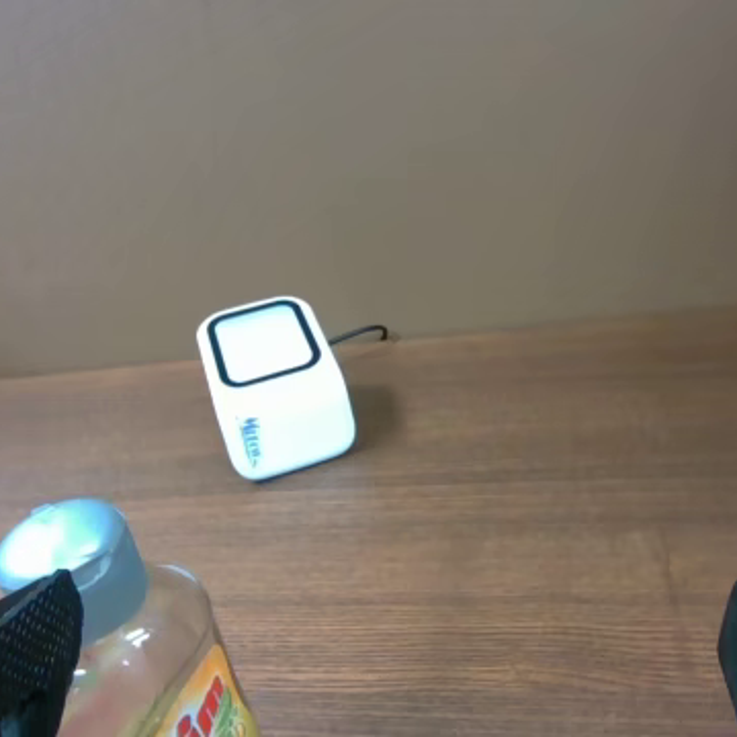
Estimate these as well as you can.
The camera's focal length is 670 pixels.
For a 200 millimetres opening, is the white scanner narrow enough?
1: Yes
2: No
1
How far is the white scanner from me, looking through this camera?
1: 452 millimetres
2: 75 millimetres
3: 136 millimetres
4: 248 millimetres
1
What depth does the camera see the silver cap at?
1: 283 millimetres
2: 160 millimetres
2
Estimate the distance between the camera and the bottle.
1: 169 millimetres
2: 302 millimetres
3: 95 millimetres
1
